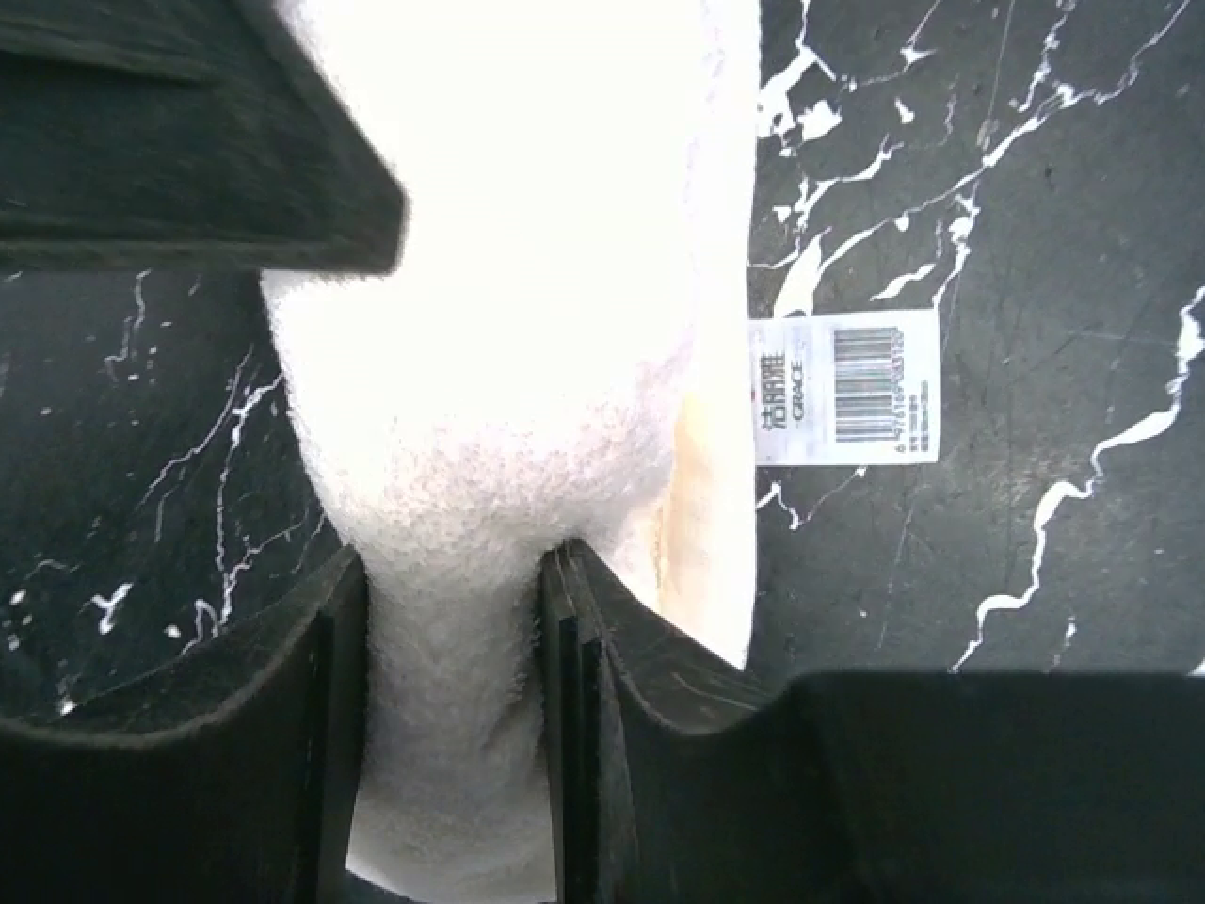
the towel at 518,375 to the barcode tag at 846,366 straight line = 0.08 metres
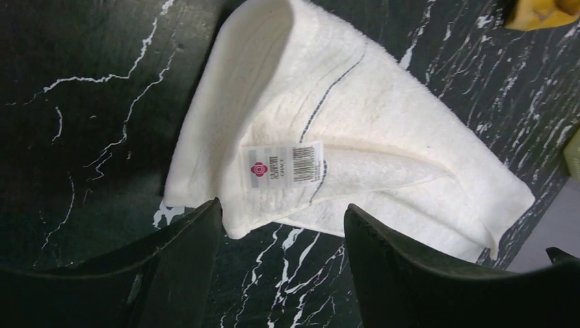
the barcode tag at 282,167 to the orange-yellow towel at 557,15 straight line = 0.30 metres
